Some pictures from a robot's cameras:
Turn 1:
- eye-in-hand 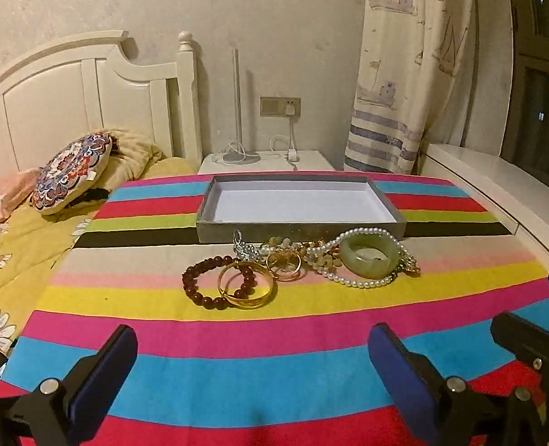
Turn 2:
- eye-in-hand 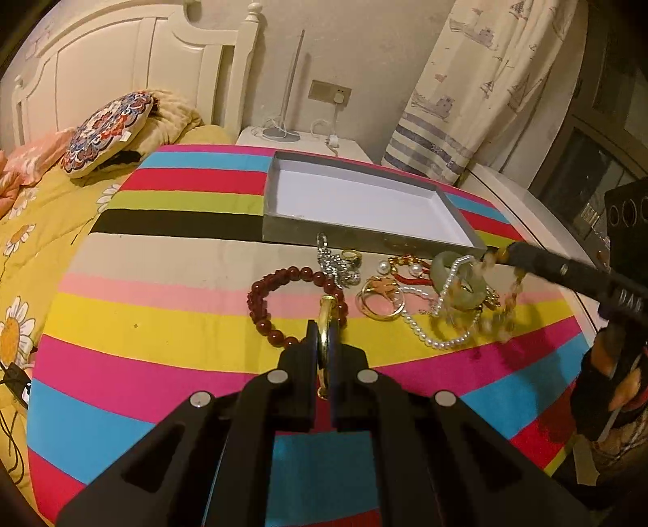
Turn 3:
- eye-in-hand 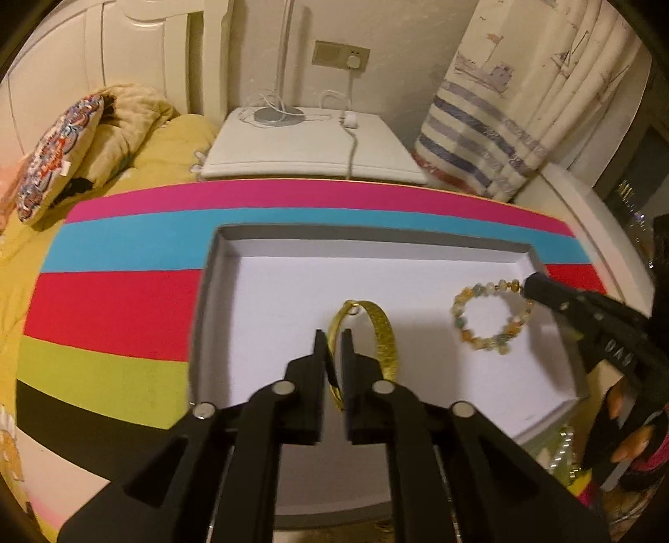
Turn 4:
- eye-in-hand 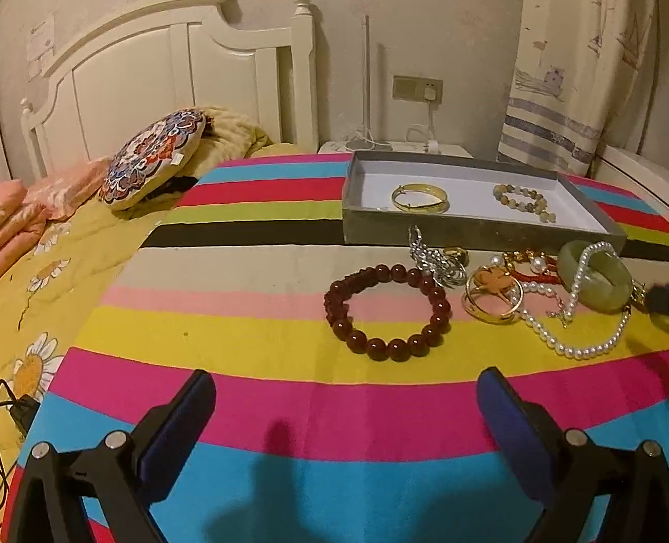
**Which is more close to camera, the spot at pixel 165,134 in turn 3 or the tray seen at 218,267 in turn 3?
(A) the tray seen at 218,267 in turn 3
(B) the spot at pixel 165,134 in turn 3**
(A)

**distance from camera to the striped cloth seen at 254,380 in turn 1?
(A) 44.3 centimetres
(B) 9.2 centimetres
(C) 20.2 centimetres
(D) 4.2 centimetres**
(C)

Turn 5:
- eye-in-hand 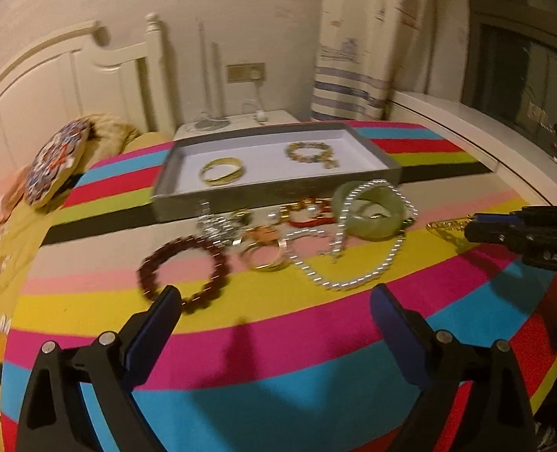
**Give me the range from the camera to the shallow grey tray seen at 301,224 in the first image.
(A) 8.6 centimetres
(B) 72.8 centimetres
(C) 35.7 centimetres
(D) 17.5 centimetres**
(C)

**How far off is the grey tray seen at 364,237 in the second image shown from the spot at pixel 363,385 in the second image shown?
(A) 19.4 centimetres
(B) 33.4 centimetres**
(A)

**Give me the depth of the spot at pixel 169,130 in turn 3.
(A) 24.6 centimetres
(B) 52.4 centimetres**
(B)

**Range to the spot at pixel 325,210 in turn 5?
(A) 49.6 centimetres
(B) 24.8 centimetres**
(B)

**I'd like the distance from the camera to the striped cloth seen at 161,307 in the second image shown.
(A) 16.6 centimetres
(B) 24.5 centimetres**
(A)

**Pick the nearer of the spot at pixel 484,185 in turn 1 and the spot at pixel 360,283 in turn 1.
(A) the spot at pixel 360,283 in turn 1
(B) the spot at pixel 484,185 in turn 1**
(A)

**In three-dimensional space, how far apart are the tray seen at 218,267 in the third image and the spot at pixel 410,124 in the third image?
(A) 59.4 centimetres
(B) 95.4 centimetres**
(B)

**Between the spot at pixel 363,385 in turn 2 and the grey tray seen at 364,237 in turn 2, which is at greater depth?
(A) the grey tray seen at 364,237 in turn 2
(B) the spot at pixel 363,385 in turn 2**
(A)

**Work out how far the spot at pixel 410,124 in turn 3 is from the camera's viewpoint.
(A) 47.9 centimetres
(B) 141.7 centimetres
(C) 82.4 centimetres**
(C)

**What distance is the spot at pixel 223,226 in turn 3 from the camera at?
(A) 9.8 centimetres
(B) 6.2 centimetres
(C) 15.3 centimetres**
(C)

